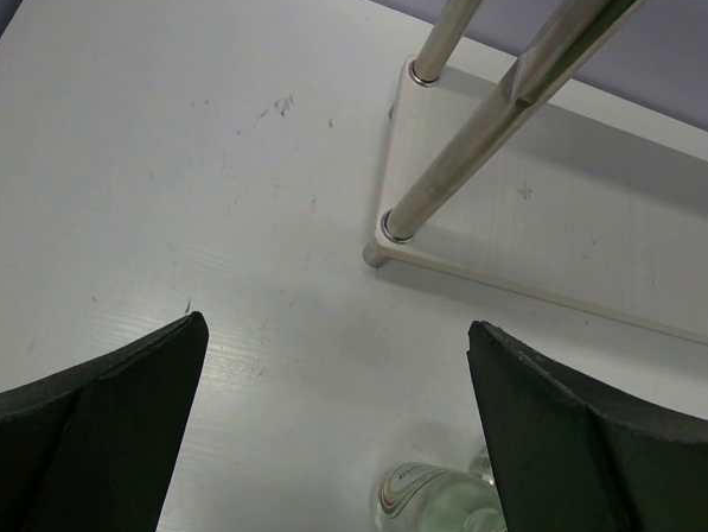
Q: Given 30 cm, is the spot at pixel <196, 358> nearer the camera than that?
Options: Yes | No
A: Yes
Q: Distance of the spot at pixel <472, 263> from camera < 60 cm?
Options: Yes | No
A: Yes
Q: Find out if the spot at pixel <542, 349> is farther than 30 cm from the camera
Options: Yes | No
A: Yes
